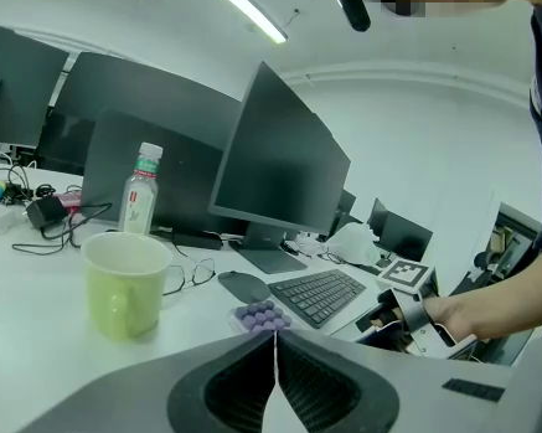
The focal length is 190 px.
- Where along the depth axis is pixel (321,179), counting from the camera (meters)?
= 0.590
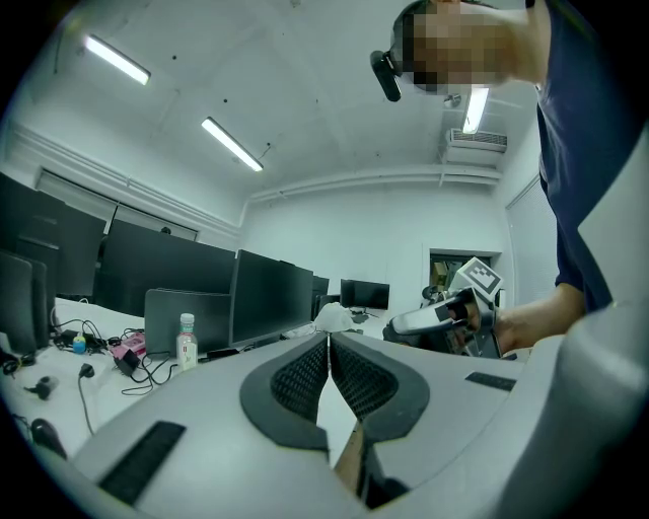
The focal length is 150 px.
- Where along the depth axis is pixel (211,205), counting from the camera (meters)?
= 2.620
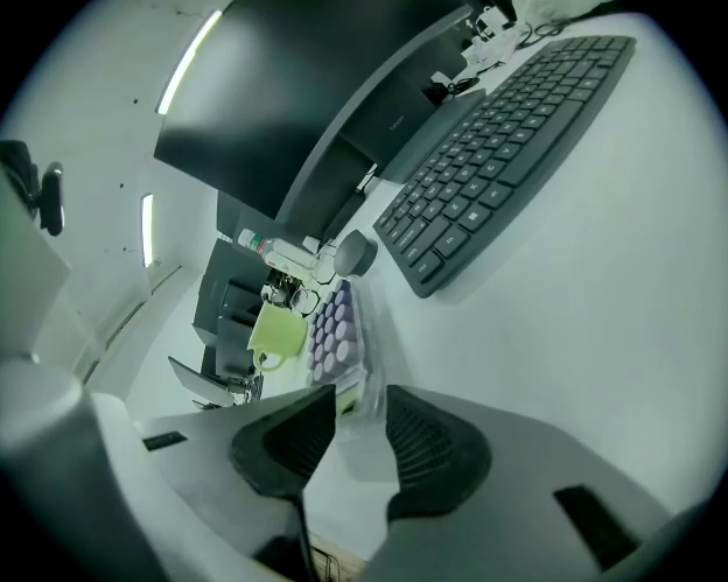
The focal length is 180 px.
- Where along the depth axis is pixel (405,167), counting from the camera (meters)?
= 0.235
